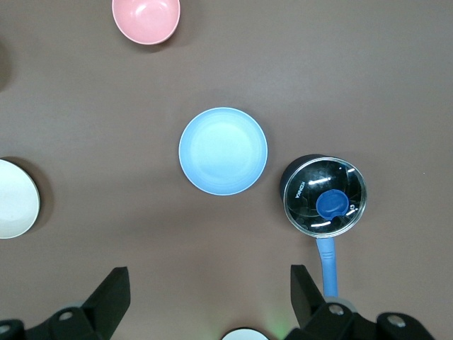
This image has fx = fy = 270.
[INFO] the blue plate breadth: 20.0 centimetres
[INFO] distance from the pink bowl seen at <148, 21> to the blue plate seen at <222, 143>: 30.5 centimetres
